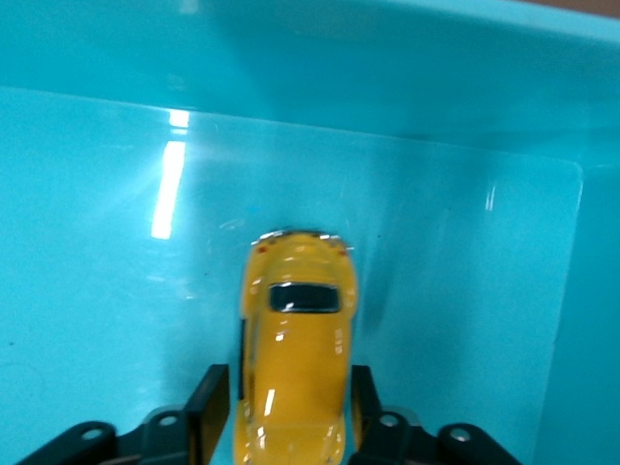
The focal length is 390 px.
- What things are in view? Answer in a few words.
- Toy car, bin, gripper fingers
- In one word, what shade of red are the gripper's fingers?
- Black
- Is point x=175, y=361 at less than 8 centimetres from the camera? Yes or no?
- No
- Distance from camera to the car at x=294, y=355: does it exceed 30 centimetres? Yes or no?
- No
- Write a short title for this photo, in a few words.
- Gripper Reaching Into a Bin
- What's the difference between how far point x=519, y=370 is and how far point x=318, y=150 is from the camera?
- 2.7 centimetres
